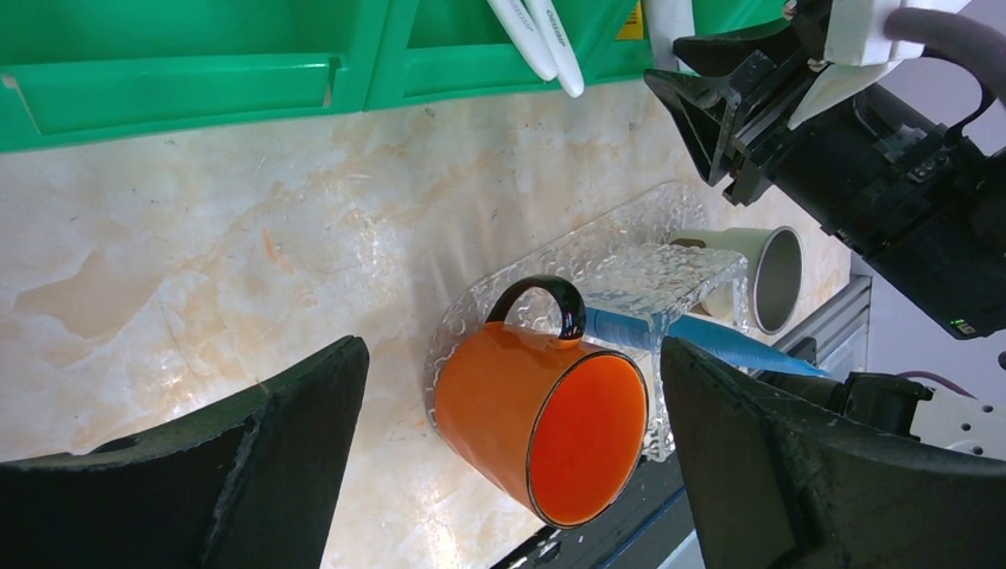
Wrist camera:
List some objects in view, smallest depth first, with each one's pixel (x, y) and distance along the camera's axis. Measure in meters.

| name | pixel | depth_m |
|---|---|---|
| green plastic bin | [72, 71] | 0.139 |
| green plastic bin | [431, 50] | 0.209 |
| white plastic utensil | [521, 29] | 0.235 |
| white plastic utensil | [556, 38] | 0.247 |
| blue plastic object | [726, 344] | 0.265 |
| orange mug | [558, 426] | 0.288 |

